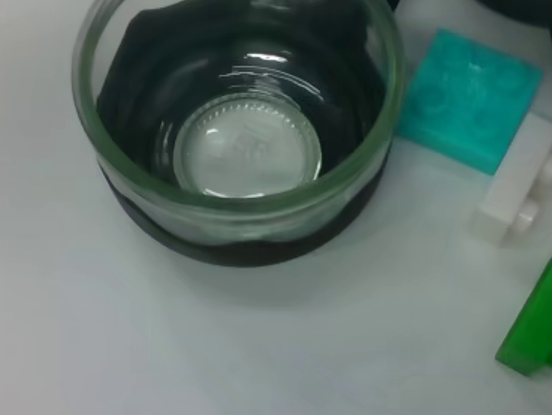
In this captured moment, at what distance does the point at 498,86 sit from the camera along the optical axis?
0.247 m

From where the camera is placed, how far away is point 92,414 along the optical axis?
0.223 meters

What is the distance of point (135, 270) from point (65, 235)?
21 mm

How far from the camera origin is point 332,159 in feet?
0.803

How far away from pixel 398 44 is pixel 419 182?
44mm

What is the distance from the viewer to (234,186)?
247mm

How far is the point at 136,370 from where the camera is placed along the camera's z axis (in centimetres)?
22.7

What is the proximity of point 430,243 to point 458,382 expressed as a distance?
0.123ft

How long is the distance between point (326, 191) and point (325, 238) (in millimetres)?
29

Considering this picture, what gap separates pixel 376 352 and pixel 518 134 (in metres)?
0.069

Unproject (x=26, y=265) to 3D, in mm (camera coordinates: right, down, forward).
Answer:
(-65, 15, 239)

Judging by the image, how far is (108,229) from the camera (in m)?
0.243

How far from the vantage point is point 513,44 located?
0.861 feet

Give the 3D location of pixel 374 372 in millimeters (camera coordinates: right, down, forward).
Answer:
(25, 41, 226)

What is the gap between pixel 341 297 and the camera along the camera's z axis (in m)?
0.234

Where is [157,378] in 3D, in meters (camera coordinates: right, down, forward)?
(-0.029, 0.043, 0.226)

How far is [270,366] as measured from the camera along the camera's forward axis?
0.745ft

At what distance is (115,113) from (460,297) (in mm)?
100
